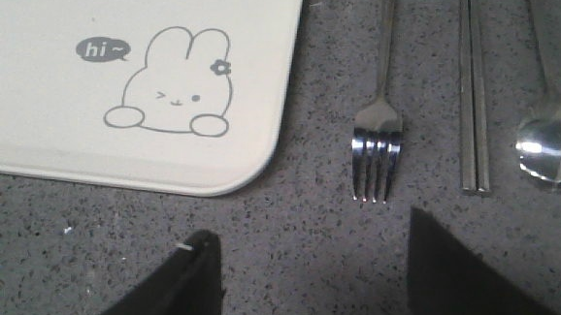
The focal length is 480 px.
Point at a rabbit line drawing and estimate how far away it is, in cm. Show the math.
Location: (180, 93)
Edge pixels: (132, 75), (232, 84)
Apparent size = √((232 − 132)² + (84 − 75)²) = 100 px
Real size ≈ 5.7 cm
Depth = focal length × real size ÷ apparent size = 480 × 5.7 ÷ 100 = 27.4 cm
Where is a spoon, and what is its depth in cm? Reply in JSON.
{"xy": [555, 134], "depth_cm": 24.4}
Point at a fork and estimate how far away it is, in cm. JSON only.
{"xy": [379, 124], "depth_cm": 24.6}
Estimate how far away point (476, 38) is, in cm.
27.3
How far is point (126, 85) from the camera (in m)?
0.27
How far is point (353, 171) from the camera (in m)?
0.24
